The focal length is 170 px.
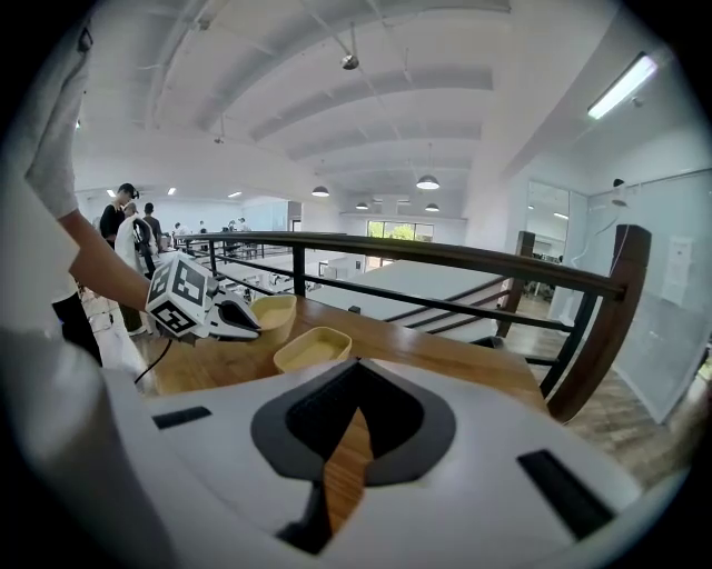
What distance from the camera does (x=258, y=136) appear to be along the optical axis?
3589 mm

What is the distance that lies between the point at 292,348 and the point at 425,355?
1.130 feet

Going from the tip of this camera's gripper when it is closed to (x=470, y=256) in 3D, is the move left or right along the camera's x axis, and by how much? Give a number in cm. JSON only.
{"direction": "right", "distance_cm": 40.0}

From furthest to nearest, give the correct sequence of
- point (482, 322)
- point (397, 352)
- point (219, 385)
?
point (482, 322) > point (397, 352) > point (219, 385)

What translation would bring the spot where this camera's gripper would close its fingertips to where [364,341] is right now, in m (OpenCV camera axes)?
(0.026, 0.131, 0.361)

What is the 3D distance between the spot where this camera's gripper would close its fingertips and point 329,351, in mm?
325

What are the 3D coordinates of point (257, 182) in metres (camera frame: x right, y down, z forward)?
(-3.275, -3.123, 4.602)

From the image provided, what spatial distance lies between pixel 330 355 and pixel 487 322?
2.35 m

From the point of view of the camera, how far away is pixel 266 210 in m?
5.61

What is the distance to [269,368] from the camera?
32.6 centimetres

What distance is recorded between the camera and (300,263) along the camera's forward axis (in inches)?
36.44

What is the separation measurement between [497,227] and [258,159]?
22.355ft

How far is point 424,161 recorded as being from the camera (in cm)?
449.3

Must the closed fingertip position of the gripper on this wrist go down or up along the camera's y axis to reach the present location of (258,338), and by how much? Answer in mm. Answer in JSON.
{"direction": "down", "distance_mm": 66}

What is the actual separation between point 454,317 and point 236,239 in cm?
256.9

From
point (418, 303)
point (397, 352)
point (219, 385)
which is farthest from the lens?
point (418, 303)

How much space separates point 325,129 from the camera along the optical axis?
3.62 m

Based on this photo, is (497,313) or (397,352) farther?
(497,313)

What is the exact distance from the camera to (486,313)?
560mm

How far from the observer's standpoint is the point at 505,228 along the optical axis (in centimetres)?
237.4

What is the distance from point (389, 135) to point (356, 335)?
16.935 ft

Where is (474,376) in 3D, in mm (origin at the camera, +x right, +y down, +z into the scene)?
(285, 240, 327)

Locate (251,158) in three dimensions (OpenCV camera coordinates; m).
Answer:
(-3.359, -3.813, 4.156)

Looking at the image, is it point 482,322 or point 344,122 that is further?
point 344,122

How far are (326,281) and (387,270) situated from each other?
178.1 centimetres

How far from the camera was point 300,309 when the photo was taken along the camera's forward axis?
0.63 metres

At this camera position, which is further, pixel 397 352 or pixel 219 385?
pixel 397 352
